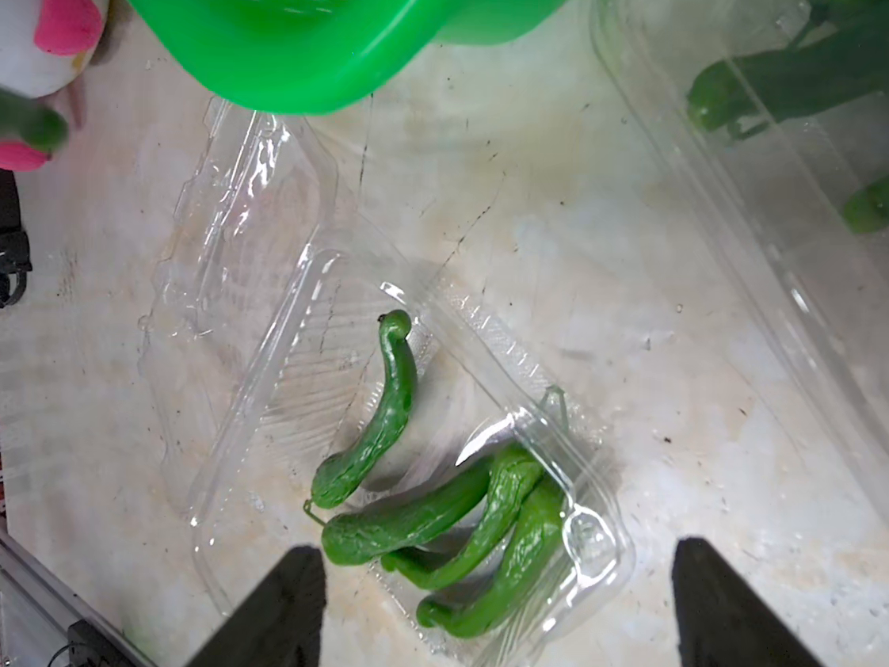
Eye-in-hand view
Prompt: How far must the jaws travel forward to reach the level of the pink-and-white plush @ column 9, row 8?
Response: 24.8 cm

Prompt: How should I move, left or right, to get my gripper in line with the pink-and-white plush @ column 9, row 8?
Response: left

